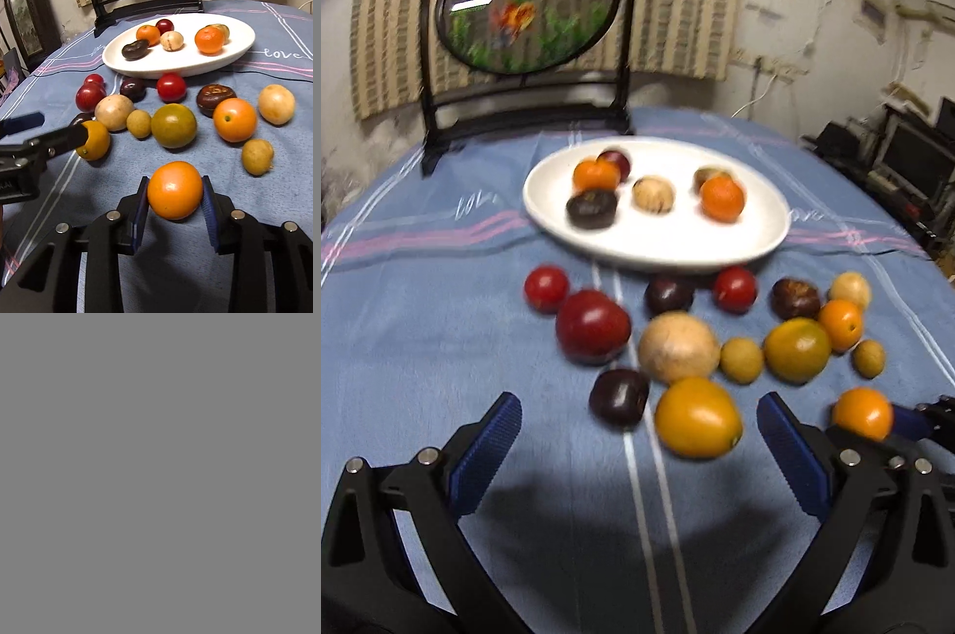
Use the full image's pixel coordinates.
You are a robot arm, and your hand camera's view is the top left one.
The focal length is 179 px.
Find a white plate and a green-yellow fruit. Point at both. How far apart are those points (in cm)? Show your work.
White plate: at (240, 42), depth ~ 24.9 cm
Green-yellow fruit: at (174, 126), depth ~ 13.8 cm
Gap across the image ~ 17.8 cm
Depth gap = 24.9 - 13.8 = 11.1 cm
Distance = sqrt(gap across the image**2 + depth gap**2) = sqrt(17.8**2 + 11.1**2) = 21.0 cm
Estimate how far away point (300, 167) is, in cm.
12.4
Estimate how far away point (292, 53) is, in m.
0.230
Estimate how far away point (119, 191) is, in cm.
14.0
